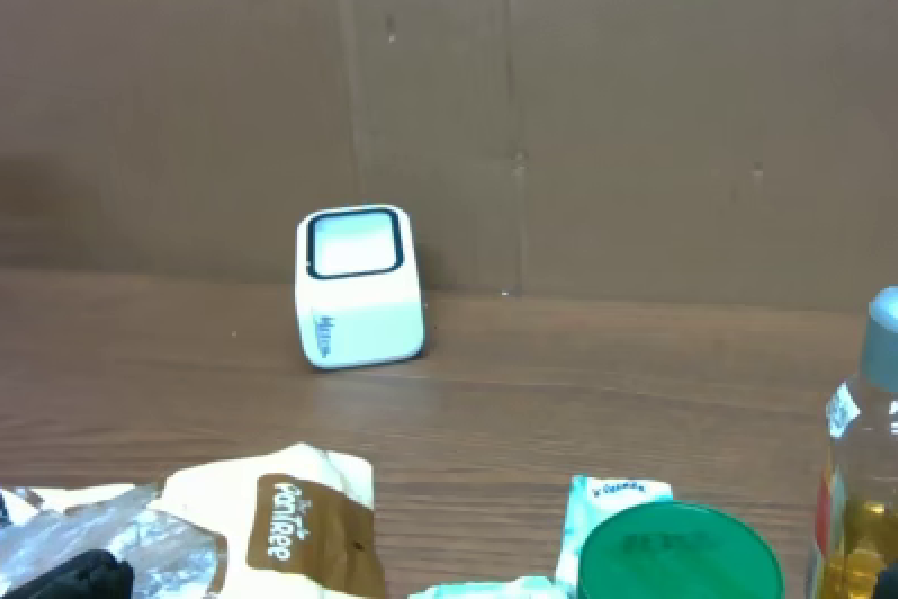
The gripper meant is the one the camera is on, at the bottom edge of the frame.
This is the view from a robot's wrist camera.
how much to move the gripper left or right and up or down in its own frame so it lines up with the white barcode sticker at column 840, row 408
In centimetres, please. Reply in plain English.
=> To center the white barcode sticker at column 840, row 408 on the tool axis, the gripper moves 10.3 centimetres to the right and 5.2 centimetres down.
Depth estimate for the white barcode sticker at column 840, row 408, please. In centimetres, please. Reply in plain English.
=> The distance between the lens and the white barcode sticker at column 840, row 408 is 23.7 centimetres.
